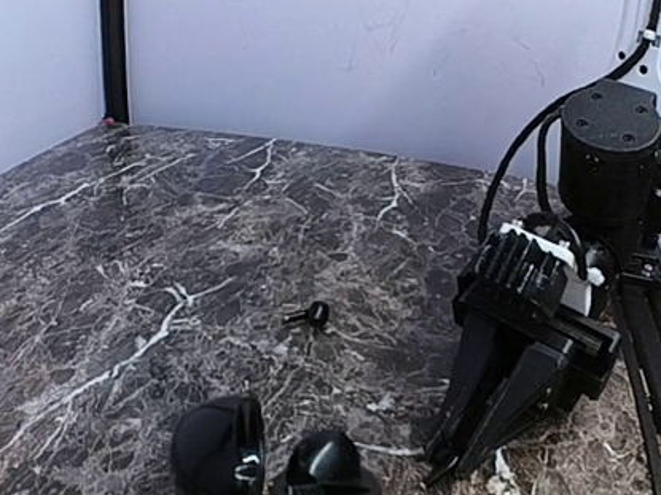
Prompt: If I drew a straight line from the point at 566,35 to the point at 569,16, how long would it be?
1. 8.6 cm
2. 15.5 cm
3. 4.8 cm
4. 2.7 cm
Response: 4.

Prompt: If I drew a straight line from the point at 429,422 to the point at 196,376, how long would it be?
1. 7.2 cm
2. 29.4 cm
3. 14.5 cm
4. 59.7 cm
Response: 3.

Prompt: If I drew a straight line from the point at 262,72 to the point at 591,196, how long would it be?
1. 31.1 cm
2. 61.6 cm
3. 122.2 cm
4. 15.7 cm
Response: 2.

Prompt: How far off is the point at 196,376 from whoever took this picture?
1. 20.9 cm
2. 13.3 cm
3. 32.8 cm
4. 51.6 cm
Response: 3.

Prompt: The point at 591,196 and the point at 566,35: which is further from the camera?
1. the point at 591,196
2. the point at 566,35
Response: 2.

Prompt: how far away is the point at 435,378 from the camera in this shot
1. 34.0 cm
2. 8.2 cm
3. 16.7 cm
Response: 1.

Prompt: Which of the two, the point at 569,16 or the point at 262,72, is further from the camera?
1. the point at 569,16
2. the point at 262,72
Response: 2.

